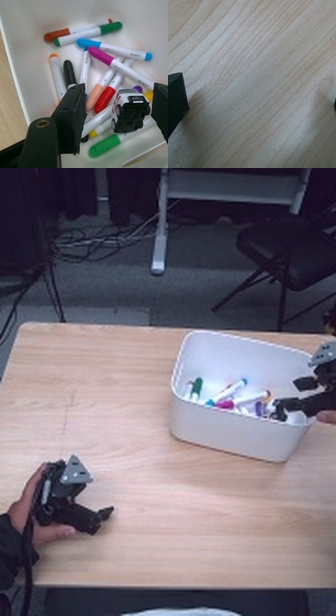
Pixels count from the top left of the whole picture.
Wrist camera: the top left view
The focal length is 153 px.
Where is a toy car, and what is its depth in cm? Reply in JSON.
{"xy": [130, 109], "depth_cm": 18.8}
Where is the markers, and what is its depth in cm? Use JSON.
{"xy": [116, 64], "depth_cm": 24.8}
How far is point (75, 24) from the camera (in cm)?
29.8
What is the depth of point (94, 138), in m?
0.228
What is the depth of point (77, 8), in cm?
27.4
